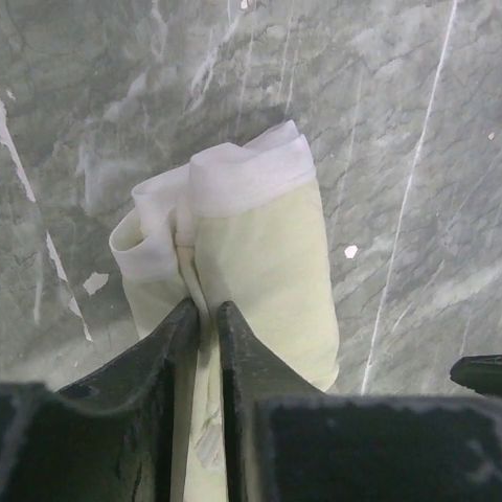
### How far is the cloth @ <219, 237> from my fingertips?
Estimated at 2.4 centimetres.

